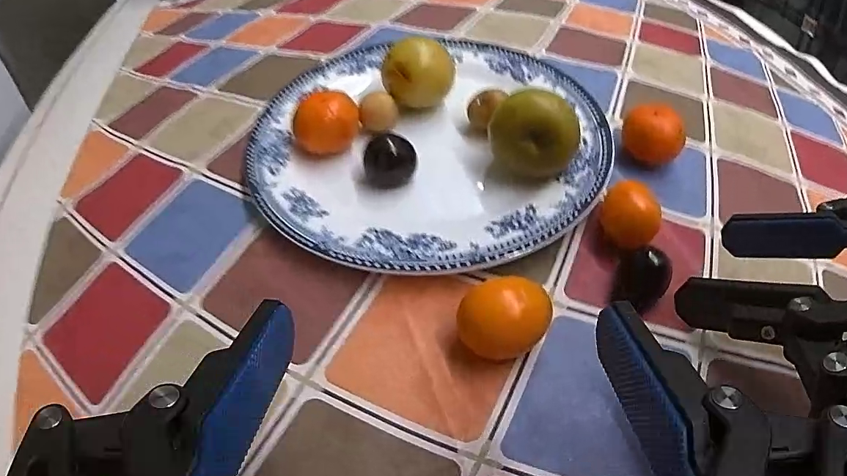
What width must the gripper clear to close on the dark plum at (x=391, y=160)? 2.8 cm
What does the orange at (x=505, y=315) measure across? 3.6 cm
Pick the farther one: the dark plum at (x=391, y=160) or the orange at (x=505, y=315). the dark plum
